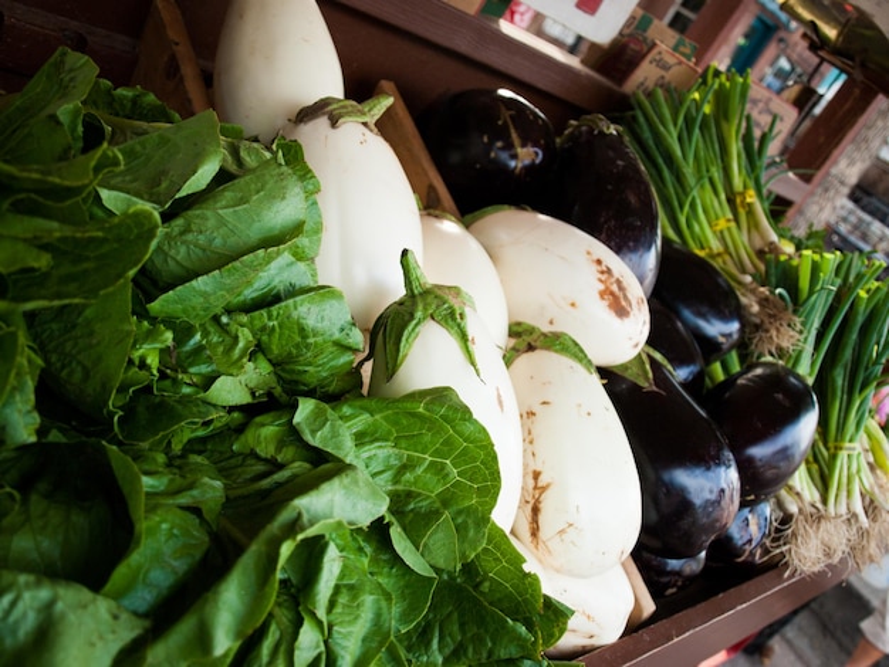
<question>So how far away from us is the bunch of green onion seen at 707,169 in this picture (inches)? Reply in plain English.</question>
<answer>Measured from the camera, the bunch of green onion seen at 707,169 is 43.1in away.</answer>
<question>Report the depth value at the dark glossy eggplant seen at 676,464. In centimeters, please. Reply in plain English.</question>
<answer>The dark glossy eggplant seen at 676,464 has a depth from the camera of 71.3cm.</answer>
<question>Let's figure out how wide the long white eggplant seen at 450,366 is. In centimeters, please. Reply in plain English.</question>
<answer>From the image, the width of the long white eggplant seen at 450,366 is estimated at 8.5cm.</answer>
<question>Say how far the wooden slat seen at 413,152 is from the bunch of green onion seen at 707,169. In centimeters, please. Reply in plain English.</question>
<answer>distance from the wooden slat seen at 413,152 to the bunch of green onion seen at 707,169 is roughly 47.2cm</answer>
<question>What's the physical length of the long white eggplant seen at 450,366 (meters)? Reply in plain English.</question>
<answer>The object referred to as the long white eggplant seen at 450,366 is roughly 0.174m long.</answer>
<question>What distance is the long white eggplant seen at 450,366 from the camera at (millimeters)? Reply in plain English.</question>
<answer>The long white eggplant seen at 450,366 appears at a camera distance of 547mm.</answer>
